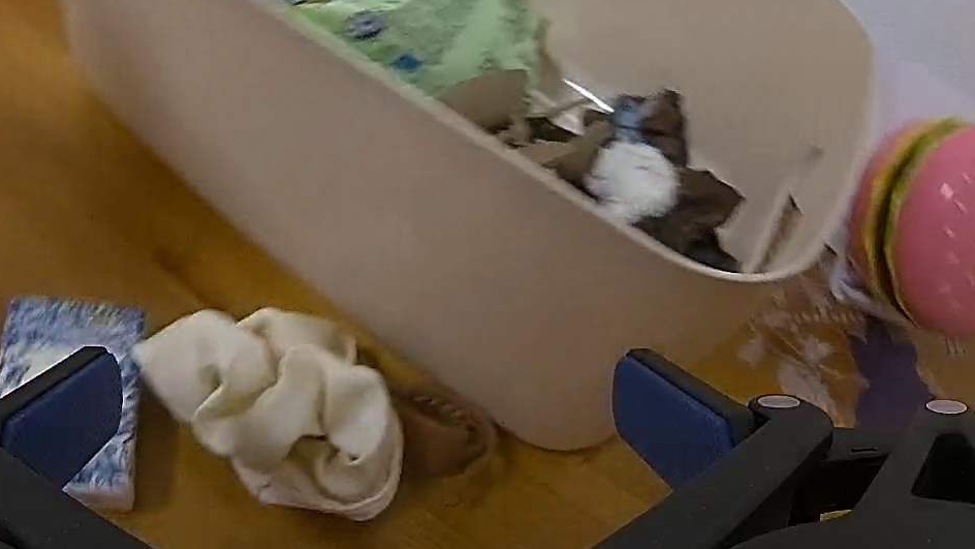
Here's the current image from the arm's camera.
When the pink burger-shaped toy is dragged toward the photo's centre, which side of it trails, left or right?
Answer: right
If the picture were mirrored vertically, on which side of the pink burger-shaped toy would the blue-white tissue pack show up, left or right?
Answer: left
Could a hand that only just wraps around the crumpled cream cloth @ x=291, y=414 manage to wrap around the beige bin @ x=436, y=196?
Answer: no
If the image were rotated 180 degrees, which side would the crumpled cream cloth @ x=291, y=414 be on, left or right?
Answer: right
